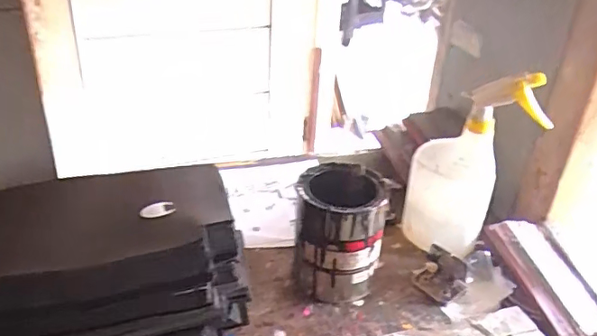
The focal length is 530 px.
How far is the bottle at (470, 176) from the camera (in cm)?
71.8
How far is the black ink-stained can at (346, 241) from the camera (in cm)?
67.3
